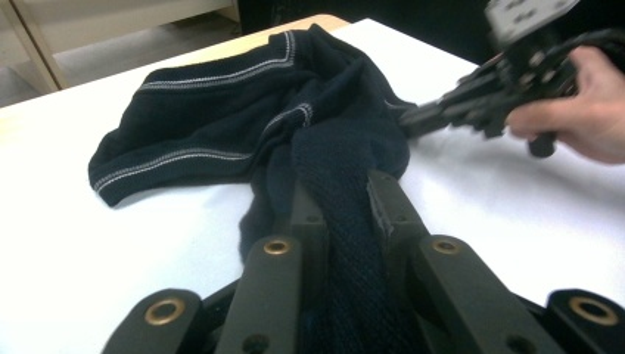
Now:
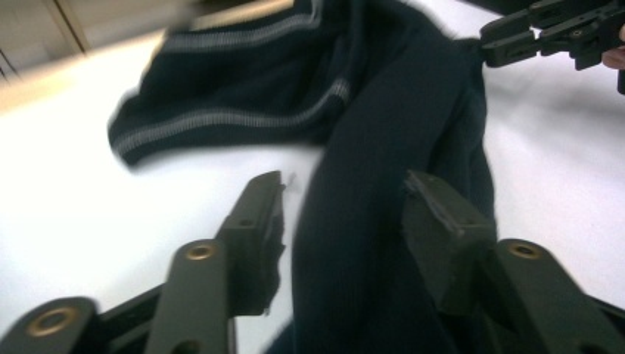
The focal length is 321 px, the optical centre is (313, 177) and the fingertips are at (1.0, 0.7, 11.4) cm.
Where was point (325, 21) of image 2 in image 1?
[298, 60]
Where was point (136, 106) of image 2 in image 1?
[117, 146]
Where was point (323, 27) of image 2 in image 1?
[296, 65]
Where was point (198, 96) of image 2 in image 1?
[177, 135]
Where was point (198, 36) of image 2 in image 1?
[177, 72]
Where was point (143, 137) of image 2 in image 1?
[126, 177]
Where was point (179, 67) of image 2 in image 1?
[158, 103]
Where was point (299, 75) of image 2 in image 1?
[271, 112]
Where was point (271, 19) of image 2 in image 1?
[248, 57]
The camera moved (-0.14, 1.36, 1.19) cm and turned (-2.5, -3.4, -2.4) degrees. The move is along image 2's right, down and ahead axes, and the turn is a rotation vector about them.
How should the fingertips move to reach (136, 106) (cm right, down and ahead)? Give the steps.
Match in image 1: (117, 146)
Lens distortion: small
With the camera's turn undone = (117, 146) rotated by (2.5, 3.4, 2.4) degrees = (143, 125)
Parallax in y = 125 − 106 = 19 px
Pixels from centre = 125 − 177 = -52 px
Depth = (focal length × move down − pixels from centre × move ahead) ÷ parallax = (321 × 1.36 − (-52) × 1.19) ÷ 19 = (436.56 − (-61.88)) ÷ 19 = 498.44 ÷ 19 = 26.2 cm
Right of the camera = (x − centre x) × depth ÷ focal length = (136 − 313) × 26.2 ÷ 321 = -14.4 cm
Down from the camera = (y − centre y) × depth ÷ focal length = (106 − 177) × 26.2 ÷ 321 = -5.8 cm
From the fingertips = (right, down, depth) − fingertips = (-14.4, -5.8, 26.2) − (1.0, 0.7, 11.4) = (-15.4, -6.5, 14.8) cm
Between the fingers? no
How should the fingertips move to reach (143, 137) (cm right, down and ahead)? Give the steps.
Match in image 1: (126, 177)
Lens distortion: small
With the camera's turn undone = (126, 177) rotated by (2.5, 3.4, 2.4) degrees = (151, 156)
Parallax in y = 156 − 137 = 19 px
Pixels from centre = 156 − 177 = -21 px
Depth = (focal length × move down − pixels from centre × move ahead) ÷ parallax = (321 × 1.36 − (-21) × 1.19) ÷ 19 = (436.56 − (-24.99)) ÷ 19 = 461.55 ÷ 19 = 24.3 cm
Right of the camera = (x − centre x) × depth ÷ focal length = (143 − 313) × 24.3 ÷ 321 = -12.9 cm
Down from the camera = (y − centre y) × depth ÷ focal length = (137 − 177) × 24.3 ÷ 321 = -3.0 cm
From the fingertips = (right, down, depth) − fingertips = (-12.9, -3.0, 24.3) − (1.0, 0.7, 11.4) = (-13.9, -3.7, 12.9) cm
Between the fingers? no
